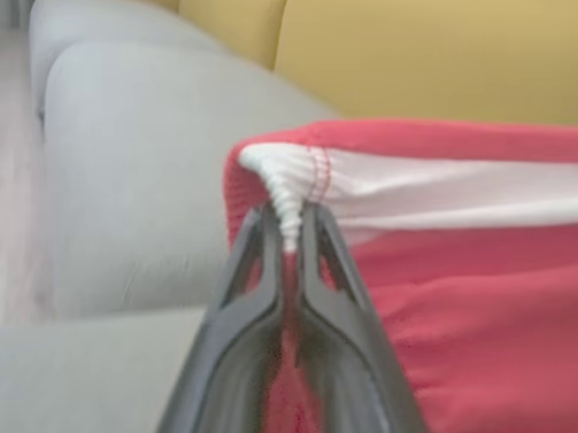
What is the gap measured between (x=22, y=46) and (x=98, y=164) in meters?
2.436

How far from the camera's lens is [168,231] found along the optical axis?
1.916ft

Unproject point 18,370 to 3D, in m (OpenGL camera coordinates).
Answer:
(-0.152, -0.087, -0.321)

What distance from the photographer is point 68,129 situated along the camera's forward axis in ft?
2.997

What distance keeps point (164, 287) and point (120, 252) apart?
0.202 ft

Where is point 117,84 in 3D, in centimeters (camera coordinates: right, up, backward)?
(-31.2, 24.2, -101.2)

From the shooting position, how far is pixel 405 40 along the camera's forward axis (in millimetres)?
1078

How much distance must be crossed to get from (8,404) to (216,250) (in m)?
0.295

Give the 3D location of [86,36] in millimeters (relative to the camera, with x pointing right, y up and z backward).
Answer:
(-545, 488, -1482)

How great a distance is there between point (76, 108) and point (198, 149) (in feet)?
1.046

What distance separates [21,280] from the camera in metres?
1.041

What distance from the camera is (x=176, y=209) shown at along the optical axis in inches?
24.14

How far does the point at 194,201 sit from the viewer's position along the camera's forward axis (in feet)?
2.062

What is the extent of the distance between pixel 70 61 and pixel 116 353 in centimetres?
106.2

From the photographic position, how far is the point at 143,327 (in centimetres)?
37.7

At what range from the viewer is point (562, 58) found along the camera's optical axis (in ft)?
2.510

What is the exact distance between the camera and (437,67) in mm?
993

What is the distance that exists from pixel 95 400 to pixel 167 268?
0.254 m
